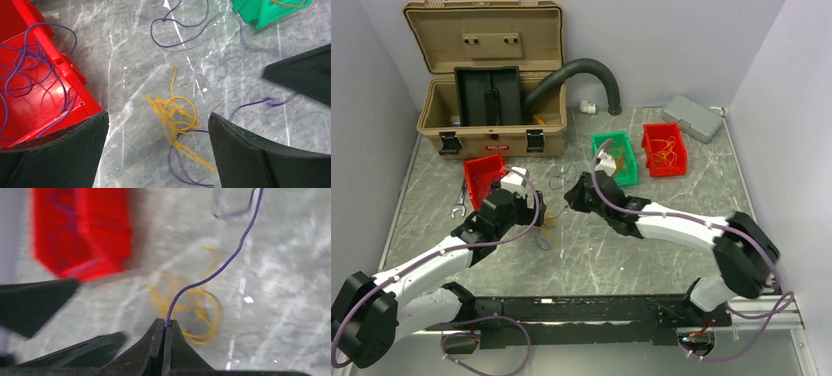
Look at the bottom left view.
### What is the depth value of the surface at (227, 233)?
approx. 10.7 inches

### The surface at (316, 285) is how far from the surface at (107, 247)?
approx. 8.9 inches

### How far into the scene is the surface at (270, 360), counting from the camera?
approx. 9.2 inches

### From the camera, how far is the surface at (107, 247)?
approx. 12.6 inches

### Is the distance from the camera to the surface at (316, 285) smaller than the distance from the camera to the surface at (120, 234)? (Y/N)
Y

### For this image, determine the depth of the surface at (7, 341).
approx. 24.3 inches

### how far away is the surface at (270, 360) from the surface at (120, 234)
approx. 8.9 inches

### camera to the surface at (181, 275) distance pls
approx. 12.0 inches

